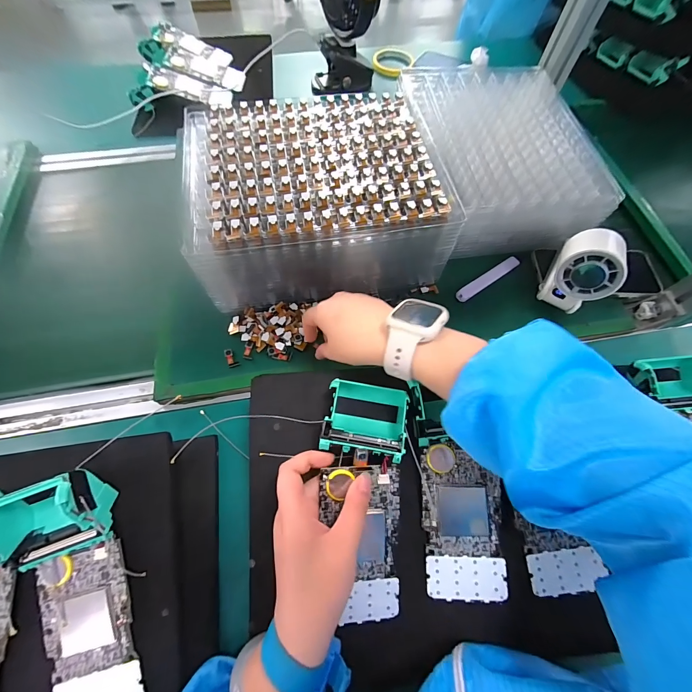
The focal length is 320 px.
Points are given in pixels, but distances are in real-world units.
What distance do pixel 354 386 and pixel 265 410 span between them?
88 millimetres

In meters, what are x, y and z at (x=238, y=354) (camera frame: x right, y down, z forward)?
(-0.127, 0.010, 0.373)

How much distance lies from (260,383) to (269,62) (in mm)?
769

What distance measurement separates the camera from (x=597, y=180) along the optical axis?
0.41 metres

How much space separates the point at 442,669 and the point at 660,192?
894 millimetres

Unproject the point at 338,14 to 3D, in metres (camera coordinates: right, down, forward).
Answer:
(-0.013, -0.573, 0.550)

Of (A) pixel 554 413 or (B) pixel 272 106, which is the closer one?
(A) pixel 554 413

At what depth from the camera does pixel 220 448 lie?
1.160 ft

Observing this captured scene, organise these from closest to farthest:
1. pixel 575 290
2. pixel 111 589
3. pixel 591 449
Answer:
pixel 591 449 → pixel 111 589 → pixel 575 290

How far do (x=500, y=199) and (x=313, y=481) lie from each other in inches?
15.14

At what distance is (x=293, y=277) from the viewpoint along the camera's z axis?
0.39 metres

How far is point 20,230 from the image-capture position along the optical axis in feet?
1.54

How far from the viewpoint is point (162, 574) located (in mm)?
266

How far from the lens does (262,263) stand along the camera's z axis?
0.40 m

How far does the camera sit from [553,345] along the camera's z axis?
0.670 feet

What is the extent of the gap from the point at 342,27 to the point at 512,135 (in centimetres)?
37.5

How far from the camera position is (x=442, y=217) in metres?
0.33

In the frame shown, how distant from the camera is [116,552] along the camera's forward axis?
10.11 inches

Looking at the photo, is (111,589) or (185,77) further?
(185,77)

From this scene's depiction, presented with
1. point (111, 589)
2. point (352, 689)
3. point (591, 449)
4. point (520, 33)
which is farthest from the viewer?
point (520, 33)

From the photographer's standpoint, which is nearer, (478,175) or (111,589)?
(111,589)

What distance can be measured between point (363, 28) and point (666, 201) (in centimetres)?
66.7

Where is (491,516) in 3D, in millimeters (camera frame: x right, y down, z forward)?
(125, 147, 273)
